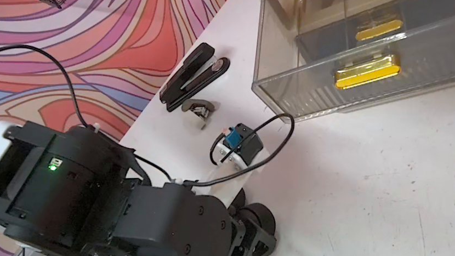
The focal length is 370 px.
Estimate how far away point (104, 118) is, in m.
0.806
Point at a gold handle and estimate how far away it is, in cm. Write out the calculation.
Location: (381, 67)
Edges: (335, 81), (399, 63)
Span in the image = sqrt((399 - 335)^2 + (81 - 63)^2) = 66 px
Physical span: about 4.9 cm
Distance = focal length * physical span / span in the image = 370 * 4.9 / 66 = 27.5 cm
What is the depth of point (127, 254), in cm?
29.6
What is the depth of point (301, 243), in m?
0.443
